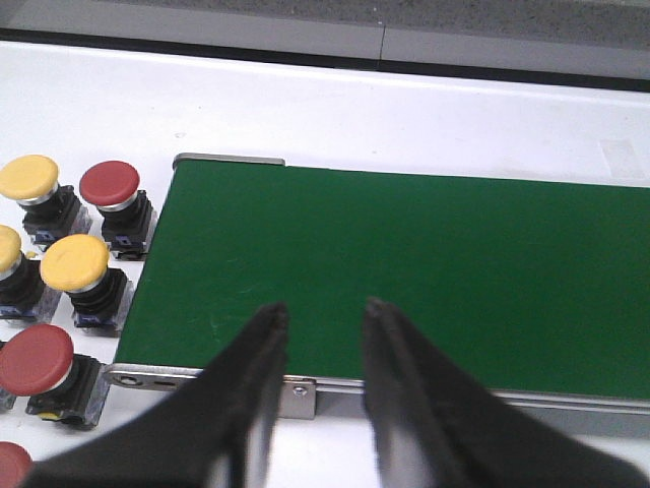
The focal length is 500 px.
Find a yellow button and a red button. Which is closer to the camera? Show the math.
Yellow button: pixel (75, 261), depth ≈ 29.7 cm
Red button: pixel (37, 356), depth ≈ 26.2 cm
Comparison: 26.2 < 29.7
Closer: red button
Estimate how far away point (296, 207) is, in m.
0.33
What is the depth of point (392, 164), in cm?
45.4
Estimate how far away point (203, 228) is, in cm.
32.1
